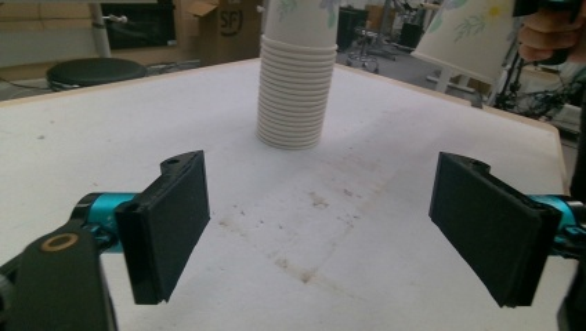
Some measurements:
how far is the spot at pixel (315, 31) from the spot at pixel (212, 130) in real life
Tell me briefly. Best guess: 15.0 cm.
Say the depth of the spot at pixel (118, 142). Answer in a sentence. The camera is 28.2 cm from the spot at pixel (118, 142).
Estimate the camera's range to the spot at pixel (89, 139). Tell me briefly. 28.1 cm.
Quick check: how far is the spot at pixel (118, 142) from the spot at pixel (452, 312)? Tell me briefly. Best guess: 30.0 cm.
What depth does the camera see the spot at pixel (212, 130) at? Answer in a sentence. The camera is 32.6 cm from the spot at pixel (212, 130).
The spot at pixel (477, 133) or the spot at pixel (315, 31), farther from camera? Tell me briefly. Farther: the spot at pixel (477, 133)
Which one is less deep in the scene, the spot at pixel (452, 312) or the spot at pixel (397, 35)? Answer in a sentence. The closer one is the spot at pixel (452, 312).
